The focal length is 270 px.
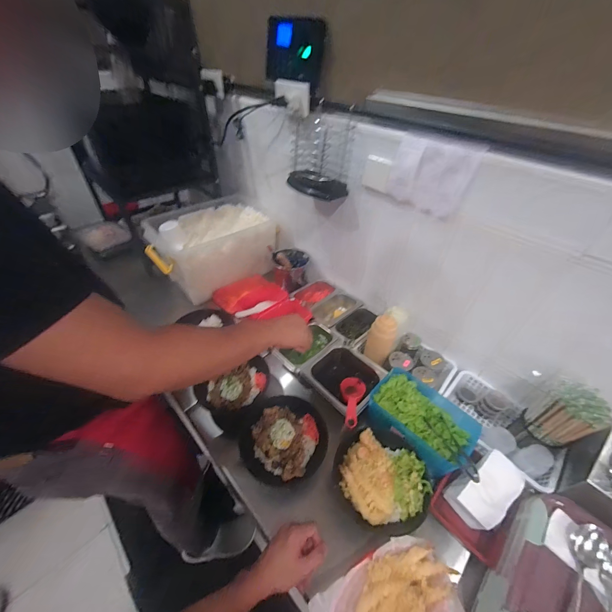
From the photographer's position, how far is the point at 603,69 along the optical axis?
41.9 centimetres

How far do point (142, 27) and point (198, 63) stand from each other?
0.36 metres

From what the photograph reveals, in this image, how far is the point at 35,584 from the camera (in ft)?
3.23

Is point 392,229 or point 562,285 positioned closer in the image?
point 562,285

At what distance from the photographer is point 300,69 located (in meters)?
0.70

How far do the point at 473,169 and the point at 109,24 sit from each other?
133.2cm

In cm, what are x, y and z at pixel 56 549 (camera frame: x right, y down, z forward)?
(-94.2, 91.8, 103.9)

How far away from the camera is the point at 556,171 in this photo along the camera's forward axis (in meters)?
0.46

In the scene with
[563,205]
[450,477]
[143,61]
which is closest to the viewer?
[563,205]

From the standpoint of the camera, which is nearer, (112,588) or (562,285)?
(562,285)

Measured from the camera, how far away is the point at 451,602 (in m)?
0.43

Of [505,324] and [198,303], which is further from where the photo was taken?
[198,303]

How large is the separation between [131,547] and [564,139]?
1.79 meters

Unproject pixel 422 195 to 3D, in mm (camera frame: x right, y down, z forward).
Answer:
(264, -251, 623)

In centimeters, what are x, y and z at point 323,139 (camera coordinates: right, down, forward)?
(4.5, -42.6, 70.4)

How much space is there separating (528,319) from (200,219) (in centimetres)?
104.2

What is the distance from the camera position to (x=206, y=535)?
99.5cm

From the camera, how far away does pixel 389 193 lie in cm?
67.8

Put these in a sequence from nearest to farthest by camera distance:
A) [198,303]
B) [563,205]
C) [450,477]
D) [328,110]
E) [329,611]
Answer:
1. [329,611]
2. [563,205]
3. [450,477]
4. [328,110]
5. [198,303]

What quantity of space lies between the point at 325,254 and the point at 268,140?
1.371 ft

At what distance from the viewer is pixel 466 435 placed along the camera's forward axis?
0.59 metres

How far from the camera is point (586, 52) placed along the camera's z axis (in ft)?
1.42

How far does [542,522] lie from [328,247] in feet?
2.60
